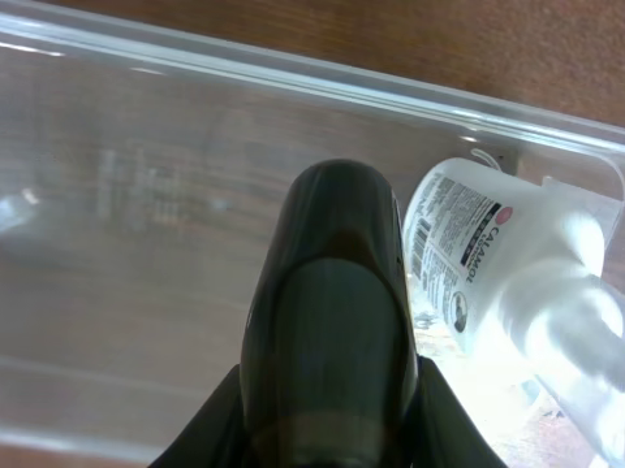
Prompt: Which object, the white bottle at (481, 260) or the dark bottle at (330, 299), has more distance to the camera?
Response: white bottle

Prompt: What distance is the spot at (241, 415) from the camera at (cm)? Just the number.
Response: 7.5

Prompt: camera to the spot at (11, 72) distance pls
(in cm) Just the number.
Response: 19.2

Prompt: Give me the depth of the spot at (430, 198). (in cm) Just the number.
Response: 18.4

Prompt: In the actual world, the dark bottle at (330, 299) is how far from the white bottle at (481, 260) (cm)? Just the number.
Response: 7.4

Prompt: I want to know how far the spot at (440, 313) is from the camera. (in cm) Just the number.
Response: 15.8

